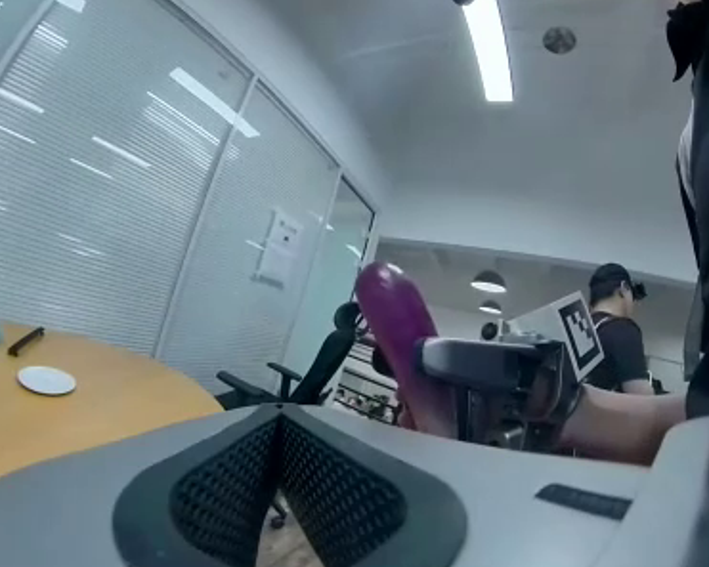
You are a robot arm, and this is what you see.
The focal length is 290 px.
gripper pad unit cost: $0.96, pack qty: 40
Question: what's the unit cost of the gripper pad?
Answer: $0.96

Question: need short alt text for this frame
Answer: A glossy purple eggplant by a dark gripper-like device in a bright office.

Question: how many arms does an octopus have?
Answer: eight

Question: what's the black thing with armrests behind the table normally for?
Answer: sitting on at a desk

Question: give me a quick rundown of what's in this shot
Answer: It's an office-like room with glass partitions and ceiling lights, seen from low down. A purple eggplant is by a dark gripper-like device with a black-and-white marker on it, and a wooden-topped table with a white disc is on the left. A person in a dark cap and dark shirt is in the background.

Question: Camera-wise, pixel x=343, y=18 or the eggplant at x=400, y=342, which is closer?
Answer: eggplant at x=400, y=342

